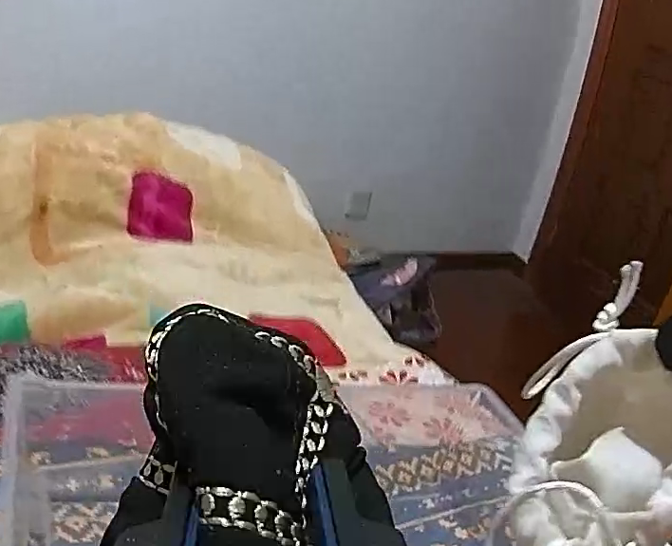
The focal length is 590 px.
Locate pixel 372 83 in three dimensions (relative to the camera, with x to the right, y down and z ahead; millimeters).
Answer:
(122, -585, 1736)

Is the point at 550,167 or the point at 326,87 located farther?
the point at 550,167

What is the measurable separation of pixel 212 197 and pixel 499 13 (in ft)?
5.110

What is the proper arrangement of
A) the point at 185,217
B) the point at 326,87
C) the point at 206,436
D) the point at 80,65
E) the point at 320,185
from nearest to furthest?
the point at 206,436 < the point at 185,217 < the point at 80,65 < the point at 326,87 < the point at 320,185

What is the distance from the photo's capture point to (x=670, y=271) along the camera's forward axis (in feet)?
5.888

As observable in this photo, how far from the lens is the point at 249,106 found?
5.171ft

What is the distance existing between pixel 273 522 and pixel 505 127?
2187mm

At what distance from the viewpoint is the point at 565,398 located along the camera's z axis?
0.533ft

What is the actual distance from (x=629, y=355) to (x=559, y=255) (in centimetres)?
225.5

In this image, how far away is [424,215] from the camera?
2103mm

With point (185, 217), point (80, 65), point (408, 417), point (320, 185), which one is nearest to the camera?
point (408, 417)

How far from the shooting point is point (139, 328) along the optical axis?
467 mm

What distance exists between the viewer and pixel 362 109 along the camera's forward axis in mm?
1764

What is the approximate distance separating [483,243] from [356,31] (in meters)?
1.064

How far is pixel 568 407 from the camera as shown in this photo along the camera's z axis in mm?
161

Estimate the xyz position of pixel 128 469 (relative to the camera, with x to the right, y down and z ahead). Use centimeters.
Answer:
(-10.7, 10.2, 27.9)

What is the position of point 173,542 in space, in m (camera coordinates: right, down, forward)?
(-0.026, 0.044, 0.086)

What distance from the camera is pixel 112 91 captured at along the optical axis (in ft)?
4.455

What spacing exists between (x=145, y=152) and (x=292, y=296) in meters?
0.260

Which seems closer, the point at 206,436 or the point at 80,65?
the point at 206,436

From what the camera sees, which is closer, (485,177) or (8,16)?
(8,16)

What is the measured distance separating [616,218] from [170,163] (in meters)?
1.809

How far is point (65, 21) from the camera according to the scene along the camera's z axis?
121.2cm
